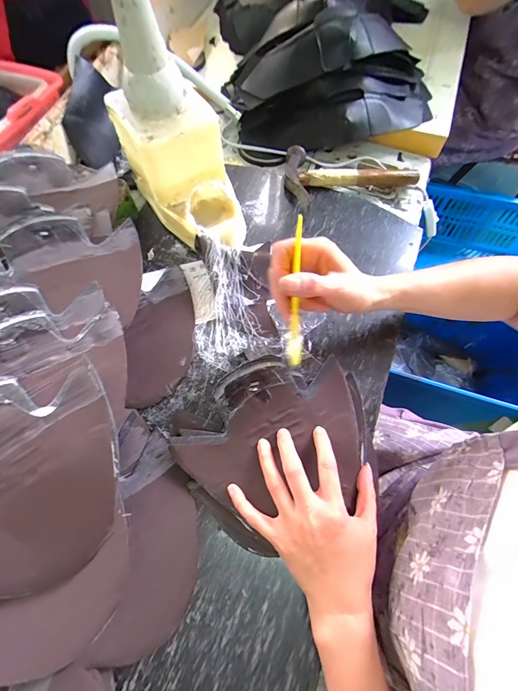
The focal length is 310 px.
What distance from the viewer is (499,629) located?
0.187 m

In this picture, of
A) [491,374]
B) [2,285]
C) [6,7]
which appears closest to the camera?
[2,285]

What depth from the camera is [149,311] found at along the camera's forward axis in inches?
15.39

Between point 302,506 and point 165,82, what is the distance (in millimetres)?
444

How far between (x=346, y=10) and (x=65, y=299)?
57.9 centimetres

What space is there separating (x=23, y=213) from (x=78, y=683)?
0.464m

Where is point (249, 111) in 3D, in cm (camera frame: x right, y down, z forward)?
(-1.5, -38.6, 51.5)

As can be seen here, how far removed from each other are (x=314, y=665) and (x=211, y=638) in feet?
0.302

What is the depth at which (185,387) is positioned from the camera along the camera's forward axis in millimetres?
365

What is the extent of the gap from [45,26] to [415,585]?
1553mm

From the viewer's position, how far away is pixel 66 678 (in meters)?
0.254

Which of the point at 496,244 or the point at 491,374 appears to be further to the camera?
the point at 496,244

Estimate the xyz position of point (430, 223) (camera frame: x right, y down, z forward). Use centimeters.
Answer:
(28.5, -20.3, 52.2)

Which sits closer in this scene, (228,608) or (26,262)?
(228,608)

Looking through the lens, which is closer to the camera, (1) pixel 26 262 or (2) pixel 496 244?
(1) pixel 26 262

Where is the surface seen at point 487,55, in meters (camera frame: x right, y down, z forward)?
(0.467, -0.593, 0.640)

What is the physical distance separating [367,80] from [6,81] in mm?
1138

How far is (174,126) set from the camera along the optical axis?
0.356 m

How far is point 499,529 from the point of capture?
21.9 cm

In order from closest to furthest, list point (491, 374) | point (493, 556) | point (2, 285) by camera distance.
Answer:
1. point (493, 556)
2. point (2, 285)
3. point (491, 374)

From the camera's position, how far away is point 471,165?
82.7 centimetres

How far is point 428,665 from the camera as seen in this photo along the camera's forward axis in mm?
204

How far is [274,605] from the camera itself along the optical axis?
0.288 metres
